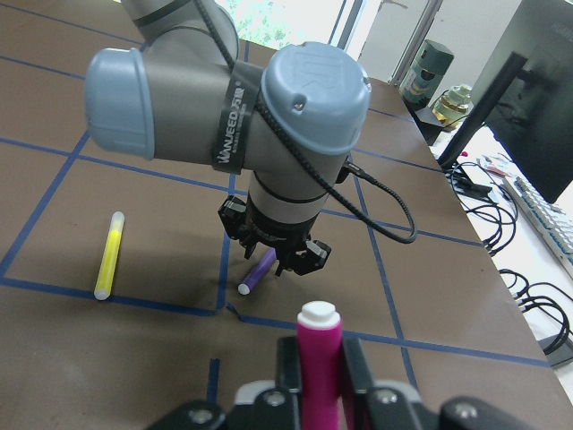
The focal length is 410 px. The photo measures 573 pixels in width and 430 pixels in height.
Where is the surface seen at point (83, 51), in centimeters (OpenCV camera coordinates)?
(-43.6, -33.7, 86.5)

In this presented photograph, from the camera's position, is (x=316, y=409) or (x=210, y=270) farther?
(x=210, y=270)

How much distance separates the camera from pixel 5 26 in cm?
84.8

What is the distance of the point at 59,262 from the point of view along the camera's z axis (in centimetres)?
47.4

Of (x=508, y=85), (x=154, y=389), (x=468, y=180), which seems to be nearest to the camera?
(x=154, y=389)

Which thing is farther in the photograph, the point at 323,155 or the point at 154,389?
the point at 154,389

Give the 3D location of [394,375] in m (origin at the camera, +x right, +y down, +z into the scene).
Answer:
(0.123, 0.197, 0.497)

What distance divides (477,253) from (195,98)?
63.4 cm

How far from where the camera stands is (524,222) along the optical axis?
1.047 metres

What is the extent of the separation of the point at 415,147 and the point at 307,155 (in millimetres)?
782

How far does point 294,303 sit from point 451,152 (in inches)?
29.95

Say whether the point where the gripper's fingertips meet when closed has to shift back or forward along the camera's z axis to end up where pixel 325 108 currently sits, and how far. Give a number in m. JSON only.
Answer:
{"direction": "forward", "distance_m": 0.107}

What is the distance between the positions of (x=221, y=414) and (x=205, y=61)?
254 millimetres

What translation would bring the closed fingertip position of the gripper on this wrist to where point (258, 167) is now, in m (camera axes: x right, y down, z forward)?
(-0.036, -0.094, 0.157)

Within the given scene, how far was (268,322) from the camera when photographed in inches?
19.66

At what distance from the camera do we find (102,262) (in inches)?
18.89

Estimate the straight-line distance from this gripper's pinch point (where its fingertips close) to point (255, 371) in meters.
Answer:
0.312

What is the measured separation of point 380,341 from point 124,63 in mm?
433

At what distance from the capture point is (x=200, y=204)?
0.622m

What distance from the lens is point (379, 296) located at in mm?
591

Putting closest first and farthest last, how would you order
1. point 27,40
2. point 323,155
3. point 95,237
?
point 323,155 < point 95,237 < point 27,40

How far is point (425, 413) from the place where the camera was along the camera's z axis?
11.5 centimetres

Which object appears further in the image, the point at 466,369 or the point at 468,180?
the point at 468,180

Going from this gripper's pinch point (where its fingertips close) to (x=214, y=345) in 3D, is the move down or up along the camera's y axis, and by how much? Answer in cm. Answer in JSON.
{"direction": "down", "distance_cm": 8.6}

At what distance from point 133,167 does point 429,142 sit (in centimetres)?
87.7

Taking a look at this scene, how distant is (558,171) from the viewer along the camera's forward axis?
83.8 cm

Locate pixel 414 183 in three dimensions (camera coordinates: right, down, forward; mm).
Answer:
(260, -61, 874)
